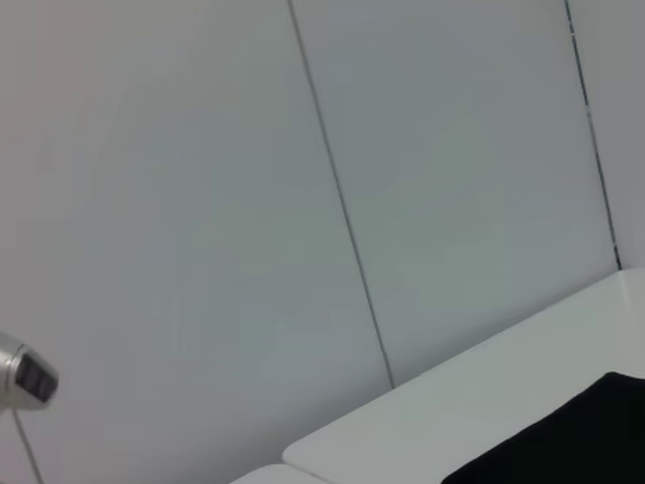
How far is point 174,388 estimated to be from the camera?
0.870 m

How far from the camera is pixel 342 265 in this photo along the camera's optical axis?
3.098 feet

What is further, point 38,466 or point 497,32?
point 497,32

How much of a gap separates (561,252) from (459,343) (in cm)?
18.6

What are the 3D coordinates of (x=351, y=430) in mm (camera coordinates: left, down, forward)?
(-30, 194, 872)

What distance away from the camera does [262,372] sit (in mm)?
911

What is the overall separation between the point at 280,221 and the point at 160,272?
139mm

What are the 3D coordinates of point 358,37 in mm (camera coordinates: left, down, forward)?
(-40, -224, 926)

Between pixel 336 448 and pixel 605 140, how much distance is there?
52.6cm

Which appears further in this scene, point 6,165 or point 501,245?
point 501,245

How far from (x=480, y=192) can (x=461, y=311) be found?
0.146 metres

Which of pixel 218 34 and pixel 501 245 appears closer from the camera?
pixel 218 34

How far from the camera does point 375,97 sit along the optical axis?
0.943m

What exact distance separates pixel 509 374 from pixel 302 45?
0.412 meters

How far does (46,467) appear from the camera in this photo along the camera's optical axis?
2.692 ft

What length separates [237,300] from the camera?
892 mm

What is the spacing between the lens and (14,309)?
79.7cm

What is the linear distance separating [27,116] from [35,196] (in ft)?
0.240

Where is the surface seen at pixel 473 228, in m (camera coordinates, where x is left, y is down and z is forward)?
(-0.182, -0.016, 1.018)

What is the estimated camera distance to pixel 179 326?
34.13 inches

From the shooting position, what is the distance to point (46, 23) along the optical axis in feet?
2.577
